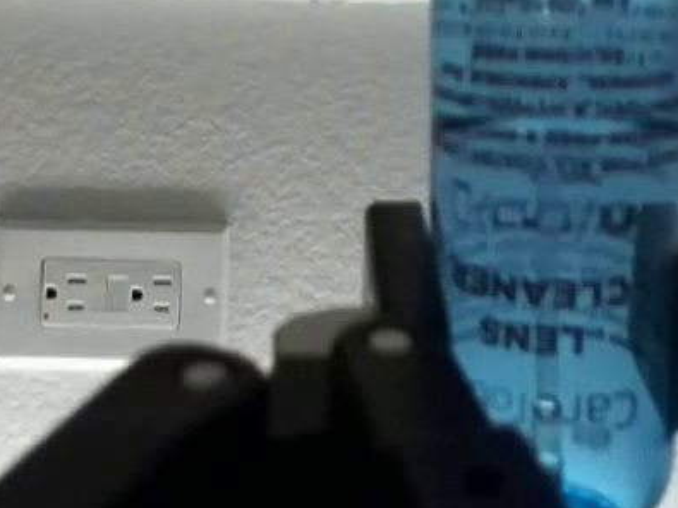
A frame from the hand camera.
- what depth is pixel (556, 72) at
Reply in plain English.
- Pixel (556, 72) sits 14.2 centimetres from the camera.
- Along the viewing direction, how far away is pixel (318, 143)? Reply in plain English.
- Along the camera's viewing axis, pixel (318, 143) is 63.3 centimetres out.
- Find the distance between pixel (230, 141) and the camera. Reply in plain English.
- The camera depth at pixel (230, 141) is 62.6 centimetres.
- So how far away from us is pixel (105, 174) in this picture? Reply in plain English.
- Pixel (105, 174) has a depth from the camera of 61.9 centimetres.
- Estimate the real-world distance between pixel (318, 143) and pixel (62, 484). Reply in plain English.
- The direct distance between pixel (318, 143) and pixel (62, 484) works out to 53.3 centimetres.
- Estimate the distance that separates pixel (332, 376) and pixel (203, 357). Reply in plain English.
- A string stretched from pixel (332, 376) to pixel (203, 357) would measure 1.4 centimetres.
